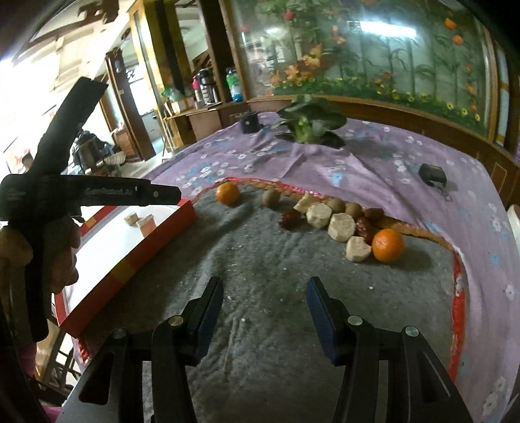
| the large orange located at (227, 194)_width (metres) | 0.036 |
| front-most of the small orange located at (387, 245), the grey felt mat located at (266, 260) | small orange |
| est. distance the large orange located at (227, 194) to the small orange located at (387, 245) (metres) | 0.217 |
| the large orange located at (227, 194) camera distance (metres) | 0.282 |
